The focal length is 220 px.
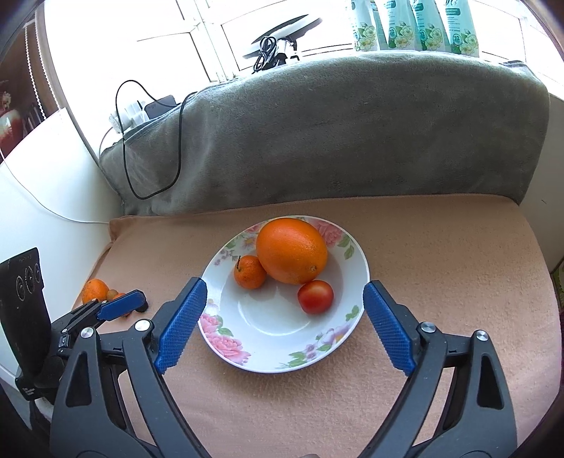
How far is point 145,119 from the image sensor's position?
0.311 metres

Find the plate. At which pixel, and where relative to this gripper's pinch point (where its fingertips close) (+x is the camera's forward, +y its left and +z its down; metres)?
(246, 356), offset (0.034, 0.033, 0.080)

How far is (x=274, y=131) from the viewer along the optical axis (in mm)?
224

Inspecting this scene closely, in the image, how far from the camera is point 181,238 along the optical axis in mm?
354

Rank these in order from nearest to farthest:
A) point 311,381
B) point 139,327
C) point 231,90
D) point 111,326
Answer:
1. point 139,327
2. point 311,381
3. point 231,90
4. point 111,326

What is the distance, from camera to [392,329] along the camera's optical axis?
0.073m

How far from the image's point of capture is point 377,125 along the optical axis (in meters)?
0.194

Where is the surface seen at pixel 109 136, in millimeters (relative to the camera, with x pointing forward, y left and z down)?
(387, 442, -219)

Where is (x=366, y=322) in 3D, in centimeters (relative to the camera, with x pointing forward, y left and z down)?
(17.5, -7.7, 9.1)

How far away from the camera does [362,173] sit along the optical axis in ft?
0.804

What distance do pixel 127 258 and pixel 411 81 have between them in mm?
550

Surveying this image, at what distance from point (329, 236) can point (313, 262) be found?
52 mm

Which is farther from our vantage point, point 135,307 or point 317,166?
point 317,166

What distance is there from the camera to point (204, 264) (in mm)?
295

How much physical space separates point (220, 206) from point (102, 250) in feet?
1.273

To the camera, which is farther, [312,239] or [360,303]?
[312,239]

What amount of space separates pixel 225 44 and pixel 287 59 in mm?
889

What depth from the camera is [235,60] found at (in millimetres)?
821
